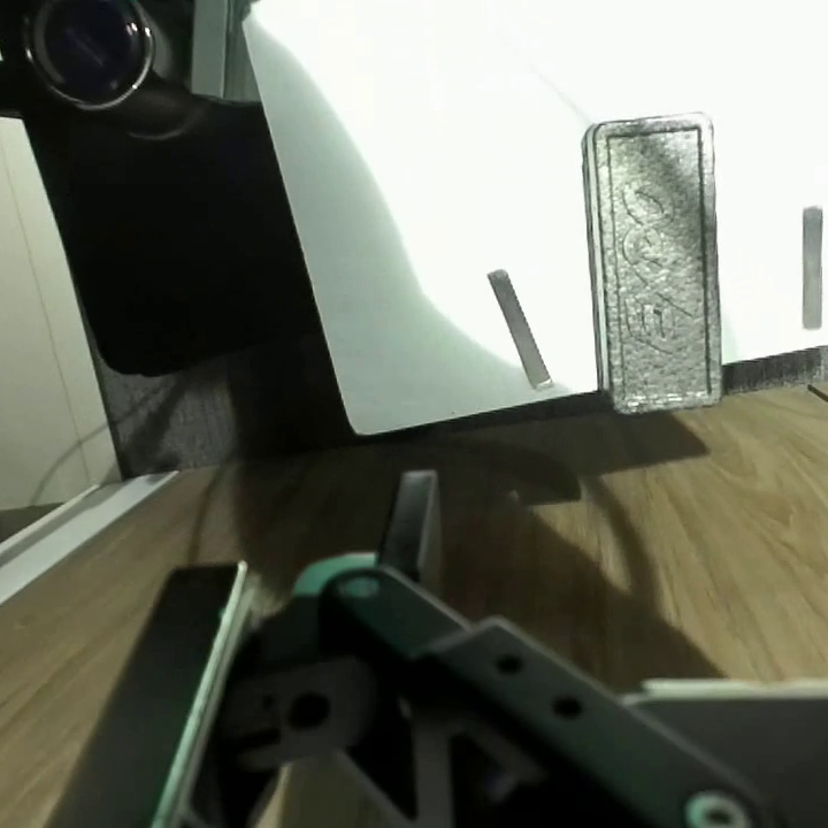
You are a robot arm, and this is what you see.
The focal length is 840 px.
The physical length of the white board eraser comes to roughly 12.4 cm.
Edge to edge, the white board eraser spans 5.4 cm.
The 3D distance between the white board eraser at (658, 271) and the white table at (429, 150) comes to 11.9 cm.
